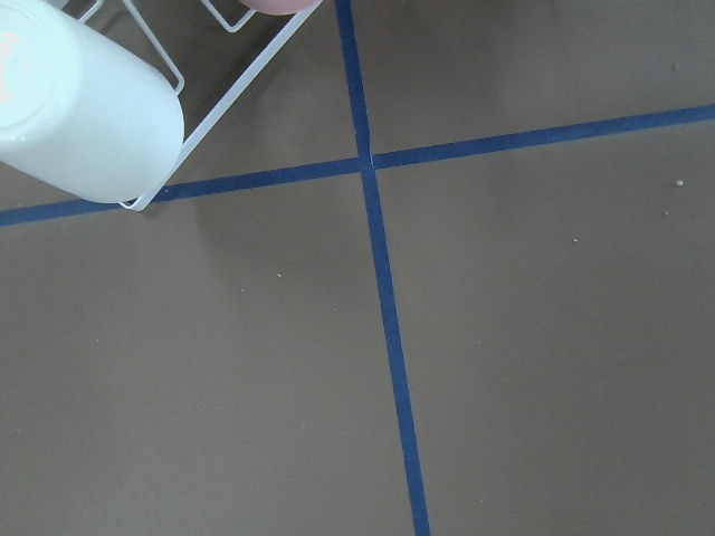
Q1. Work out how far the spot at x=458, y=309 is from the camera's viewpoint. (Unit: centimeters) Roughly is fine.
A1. around 34 centimeters

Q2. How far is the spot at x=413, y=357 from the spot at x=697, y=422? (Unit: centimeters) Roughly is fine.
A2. around 19 centimeters

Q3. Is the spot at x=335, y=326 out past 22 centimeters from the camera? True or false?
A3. true

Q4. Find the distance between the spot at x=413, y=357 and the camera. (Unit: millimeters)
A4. around 340 millimeters

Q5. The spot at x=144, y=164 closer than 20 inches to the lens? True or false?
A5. true

